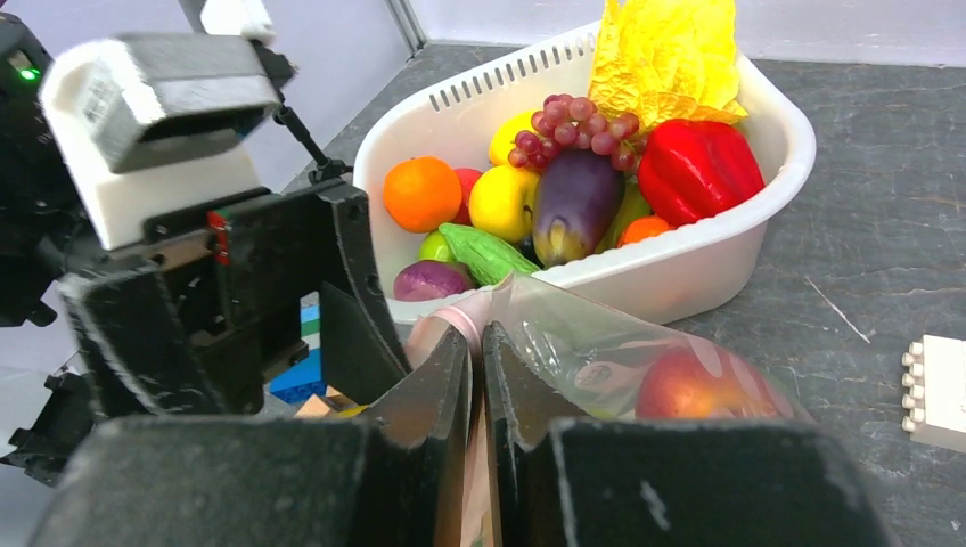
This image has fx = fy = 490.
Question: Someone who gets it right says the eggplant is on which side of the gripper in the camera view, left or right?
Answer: Right.

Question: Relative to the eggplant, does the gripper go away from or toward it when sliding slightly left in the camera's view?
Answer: Away from.

